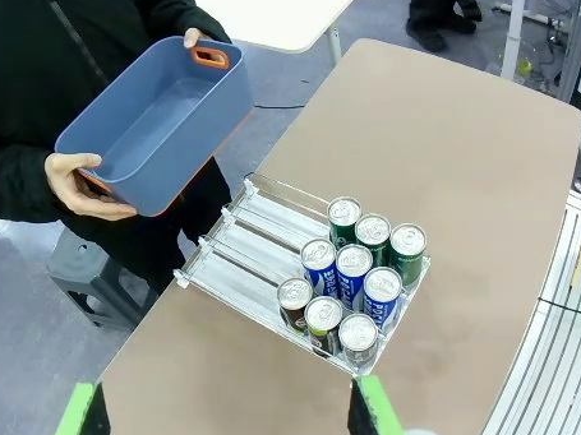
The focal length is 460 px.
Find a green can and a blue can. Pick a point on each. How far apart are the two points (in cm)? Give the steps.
Green can: pixel (407, 240), depth ≈ 61.3 cm
Blue can: pixel (382, 282), depth ≈ 59.3 cm
Difference across the image ≈ 7.2 cm
Depth difference = 61.3 − 59.3 = 2.0 cm
Straight-line distance = √(difference across the image² + depth difference²) = √(7.2² + 2.0²) = 7.5 cm
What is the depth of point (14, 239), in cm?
230.1
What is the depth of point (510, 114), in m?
0.829
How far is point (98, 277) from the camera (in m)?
1.512
